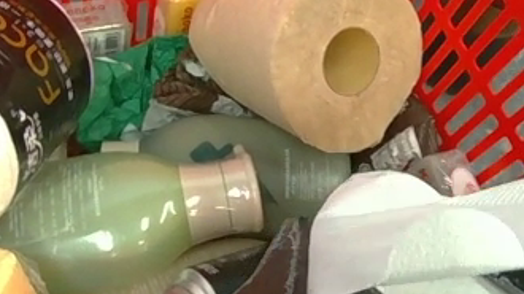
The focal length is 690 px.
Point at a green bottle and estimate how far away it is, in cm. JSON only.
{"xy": [108, 213], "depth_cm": 36.6}
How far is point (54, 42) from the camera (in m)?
0.352
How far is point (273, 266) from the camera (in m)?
0.115
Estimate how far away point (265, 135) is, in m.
0.454
